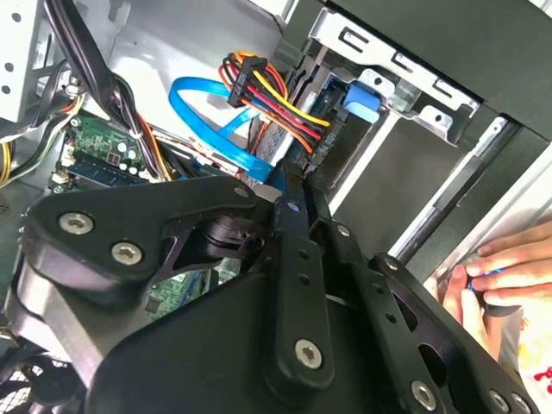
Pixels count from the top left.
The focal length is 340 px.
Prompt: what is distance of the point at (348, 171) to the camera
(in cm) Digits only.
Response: 17.9

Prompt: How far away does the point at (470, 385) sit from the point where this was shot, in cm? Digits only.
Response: 8.1

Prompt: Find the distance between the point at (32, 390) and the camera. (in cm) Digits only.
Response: 30.6

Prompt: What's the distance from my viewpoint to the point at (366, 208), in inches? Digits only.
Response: 10.5

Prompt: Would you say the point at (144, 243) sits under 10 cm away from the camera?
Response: Yes.

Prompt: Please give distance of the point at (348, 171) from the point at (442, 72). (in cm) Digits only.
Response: 6.2

